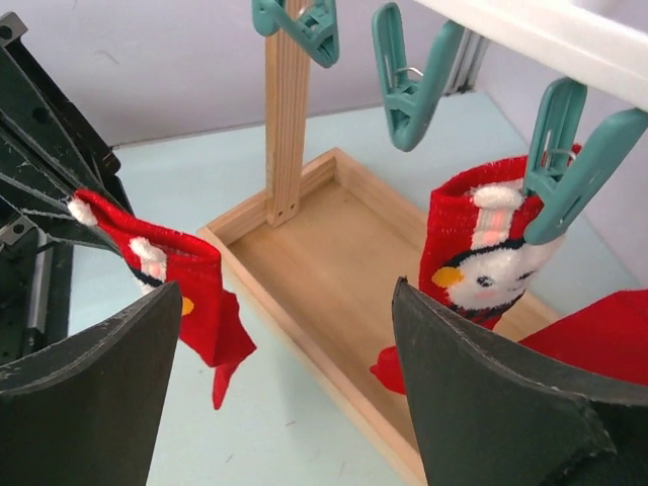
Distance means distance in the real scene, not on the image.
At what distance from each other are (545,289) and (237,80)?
0.557 metres

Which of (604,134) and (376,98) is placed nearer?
(604,134)

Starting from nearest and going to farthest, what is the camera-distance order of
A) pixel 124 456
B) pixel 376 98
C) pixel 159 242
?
pixel 124 456, pixel 159 242, pixel 376 98

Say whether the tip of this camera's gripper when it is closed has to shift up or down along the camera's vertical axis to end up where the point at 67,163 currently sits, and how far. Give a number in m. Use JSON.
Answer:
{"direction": "up", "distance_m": 0.055}

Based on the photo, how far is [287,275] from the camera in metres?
0.554

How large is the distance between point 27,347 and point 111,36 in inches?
17.40

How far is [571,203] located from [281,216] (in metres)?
0.452

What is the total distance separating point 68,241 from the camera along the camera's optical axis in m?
0.231

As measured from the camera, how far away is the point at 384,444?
412 mm

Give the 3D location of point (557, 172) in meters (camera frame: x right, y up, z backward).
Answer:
(0.081, 0.024, -0.158)

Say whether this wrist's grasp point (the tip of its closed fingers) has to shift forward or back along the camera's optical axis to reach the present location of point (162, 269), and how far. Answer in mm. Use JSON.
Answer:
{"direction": "forward", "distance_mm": 37}

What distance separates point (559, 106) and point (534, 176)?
2.6 centimetres

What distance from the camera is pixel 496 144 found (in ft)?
2.373

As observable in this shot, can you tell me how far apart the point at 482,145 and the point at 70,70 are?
65.2cm

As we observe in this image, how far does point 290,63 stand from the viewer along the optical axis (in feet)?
1.355

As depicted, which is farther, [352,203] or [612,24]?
[352,203]

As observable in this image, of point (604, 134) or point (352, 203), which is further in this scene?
point (352, 203)

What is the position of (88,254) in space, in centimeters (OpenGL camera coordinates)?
(-31.7, -1.6, -56.3)

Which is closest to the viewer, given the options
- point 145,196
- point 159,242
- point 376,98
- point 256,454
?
point 159,242

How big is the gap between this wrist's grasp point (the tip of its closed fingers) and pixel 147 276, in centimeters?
7.8

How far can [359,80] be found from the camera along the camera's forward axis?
0.790 m

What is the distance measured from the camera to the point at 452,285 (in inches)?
7.61

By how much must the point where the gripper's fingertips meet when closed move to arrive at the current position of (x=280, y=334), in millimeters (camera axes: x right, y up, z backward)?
(-35, -84, -330)

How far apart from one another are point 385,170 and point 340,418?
374 mm

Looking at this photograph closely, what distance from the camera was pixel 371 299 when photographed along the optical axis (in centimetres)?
54.1

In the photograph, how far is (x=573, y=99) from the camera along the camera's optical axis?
0.143 m

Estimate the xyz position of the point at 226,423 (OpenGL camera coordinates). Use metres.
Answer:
(-0.103, -0.190, -0.451)
